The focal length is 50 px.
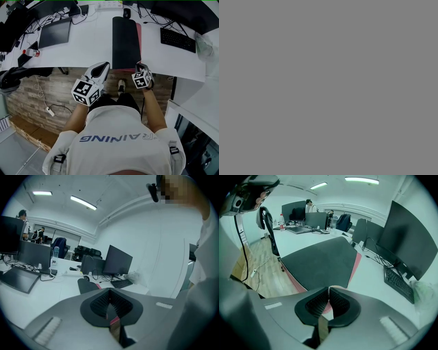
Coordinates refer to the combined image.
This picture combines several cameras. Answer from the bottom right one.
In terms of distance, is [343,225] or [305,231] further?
[343,225]

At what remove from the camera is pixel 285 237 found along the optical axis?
0.369m

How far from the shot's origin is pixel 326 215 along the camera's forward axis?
0.533 m

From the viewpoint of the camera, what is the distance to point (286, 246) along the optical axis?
0.266 meters

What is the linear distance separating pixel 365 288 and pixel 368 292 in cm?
2.0

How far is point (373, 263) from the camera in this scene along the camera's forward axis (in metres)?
0.292

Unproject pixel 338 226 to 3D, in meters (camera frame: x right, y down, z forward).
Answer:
(0.270, -0.976, 1.278)

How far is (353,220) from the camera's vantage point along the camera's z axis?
8.533ft

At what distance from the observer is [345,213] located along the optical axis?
8.701ft

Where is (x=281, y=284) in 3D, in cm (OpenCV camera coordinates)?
(-82.9, 38.2, 71.7)

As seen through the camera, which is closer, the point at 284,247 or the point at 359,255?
the point at 284,247

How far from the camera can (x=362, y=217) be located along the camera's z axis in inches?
86.35

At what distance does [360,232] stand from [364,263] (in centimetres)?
32.5

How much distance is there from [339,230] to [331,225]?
44.6cm

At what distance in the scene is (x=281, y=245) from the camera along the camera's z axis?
265mm

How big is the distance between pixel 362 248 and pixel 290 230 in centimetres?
80.5

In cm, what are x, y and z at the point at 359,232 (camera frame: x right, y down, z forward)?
(28.7, -27.7, 41.7)

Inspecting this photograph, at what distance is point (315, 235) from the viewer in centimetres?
45.9

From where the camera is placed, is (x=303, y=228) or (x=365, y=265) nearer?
(x=365, y=265)

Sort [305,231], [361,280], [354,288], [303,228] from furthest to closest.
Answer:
[303,228]
[305,231]
[361,280]
[354,288]

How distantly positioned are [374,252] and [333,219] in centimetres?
69.4

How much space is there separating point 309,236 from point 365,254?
0.492 m

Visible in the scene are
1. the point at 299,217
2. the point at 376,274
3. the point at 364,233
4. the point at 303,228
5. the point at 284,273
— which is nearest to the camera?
the point at 376,274
